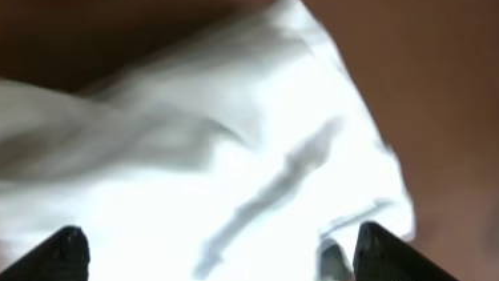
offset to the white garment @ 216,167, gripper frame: right 2 millimeters, down 40 millimeters, forward 86 millimeters
